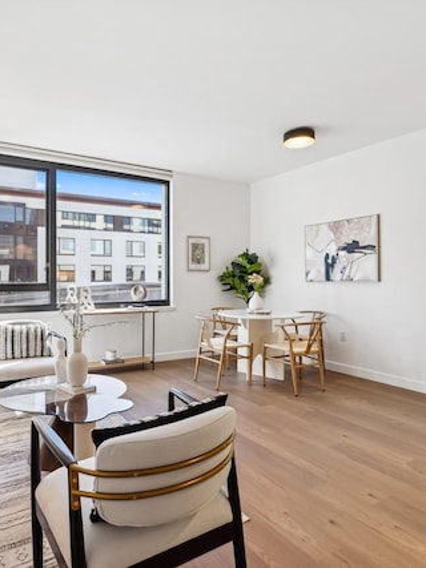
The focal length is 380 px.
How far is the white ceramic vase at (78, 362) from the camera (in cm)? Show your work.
Edges: (77, 337), (77, 388)
Actual size: about 32.7 cm
Size in the image = 388 - 337 = 51 px
Depth = focal length * actual size / size in the image = 380 * 32.7 / 51 = 243.6 cm
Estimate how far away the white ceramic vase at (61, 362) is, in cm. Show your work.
Edges: (59, 336), (61, 382)
Actual size: about 32.7 cm
Size in the image = sqrt((61 - 59)^2 + (382 - 336)^2) = 46 px
Depth = focal length * actual size / size in the image = 380 * 32.7 / 46 = 270.1 cm
